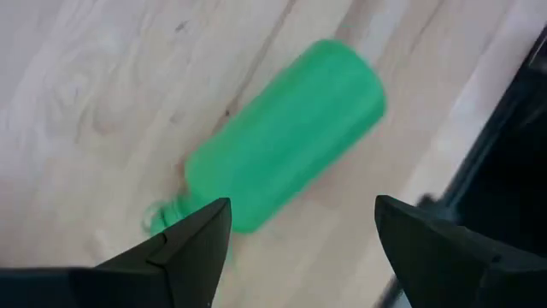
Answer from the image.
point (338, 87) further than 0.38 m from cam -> No.
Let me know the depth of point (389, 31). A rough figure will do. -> 0.25 m.
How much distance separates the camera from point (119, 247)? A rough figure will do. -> 0.24 m.
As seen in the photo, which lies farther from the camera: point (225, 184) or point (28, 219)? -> Point (28, 219).
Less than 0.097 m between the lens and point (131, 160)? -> No.
